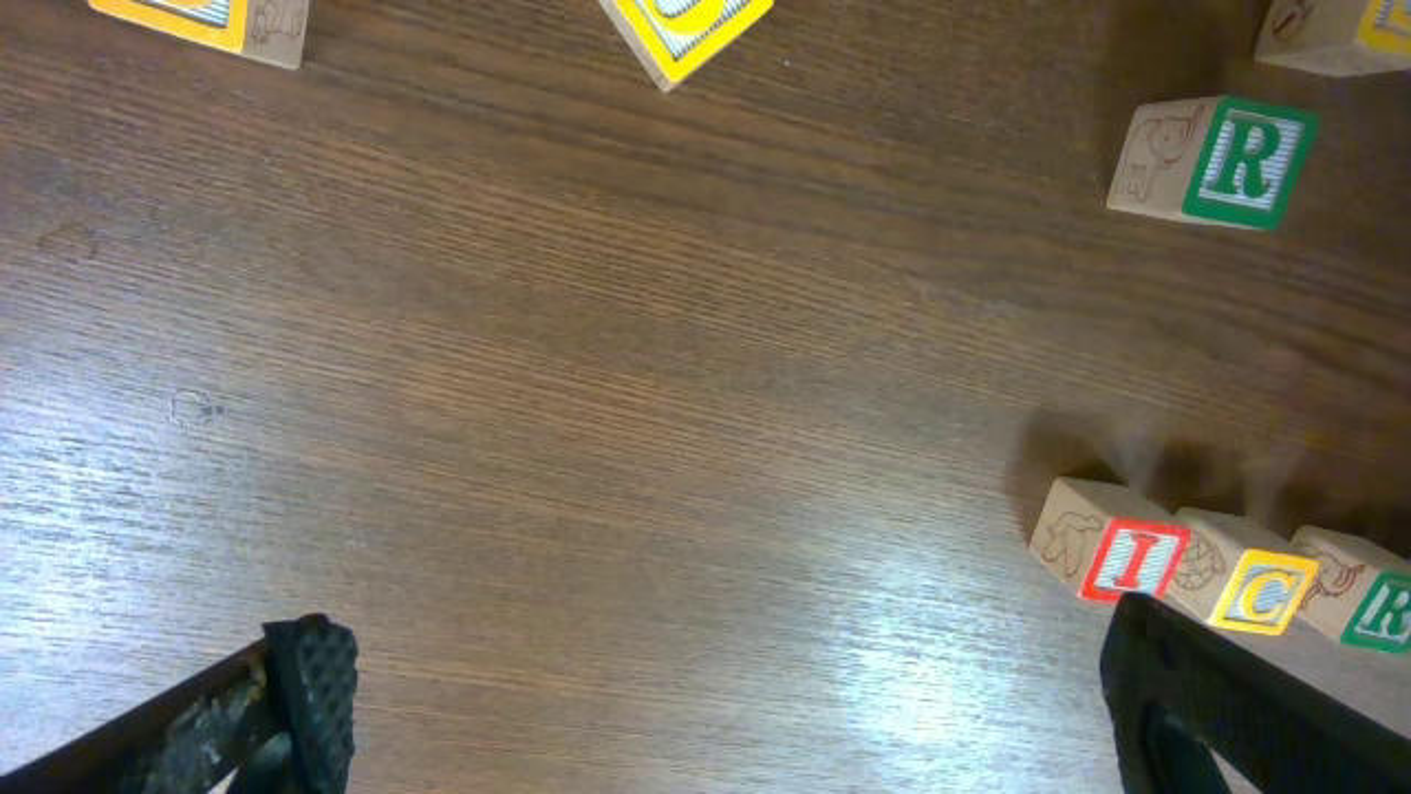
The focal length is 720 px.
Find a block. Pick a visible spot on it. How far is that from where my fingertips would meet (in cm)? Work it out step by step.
Where the fingertips would meet: pixel (700, 651), depth ≈ 9.5 cm
Block: pixel (1218, 146), depth ≈ 18.4 cm
Ahead = object depth - fingertip depth = 18.4 - 9.5 = 8.9 cm
Right of the fingertips ≈ 13.4 cm
Down from the fingertips ≈ -9.9 cm
Total distance = √(ahead² + right² + down²) = √(8.9² + 13.4² + (-9.9)²) = 18.9 cm
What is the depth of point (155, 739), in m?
0.06
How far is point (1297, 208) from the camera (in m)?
0.23
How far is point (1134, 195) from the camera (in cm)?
20.7
